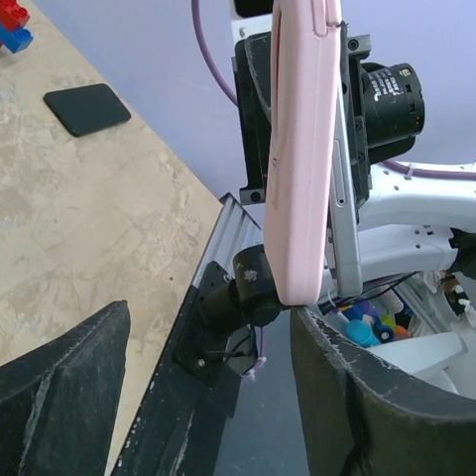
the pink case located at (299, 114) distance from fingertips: 72 mm
